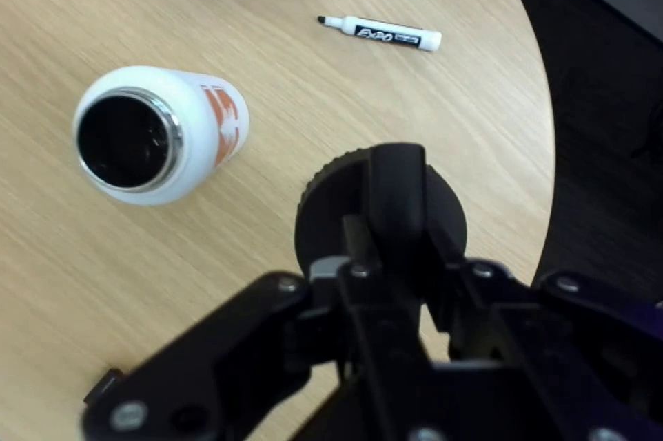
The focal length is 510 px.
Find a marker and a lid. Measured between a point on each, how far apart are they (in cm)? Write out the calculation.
Marker: at (387, 34), depth ≈ 48.0 cm
Lid: at (329, 213), depth ≈ 19.4 cm
Gap across the image ≈ 17.6 cm
Depth gap = 48.0 - 19.4 = 28.6 cm
Straight-line distance = √(gap across the image² + depth gap²) = √(17.6² + 28.6²) = 33.6 cm
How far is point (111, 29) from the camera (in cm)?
50.1
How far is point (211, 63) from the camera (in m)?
0.505
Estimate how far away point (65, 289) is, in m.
0.558
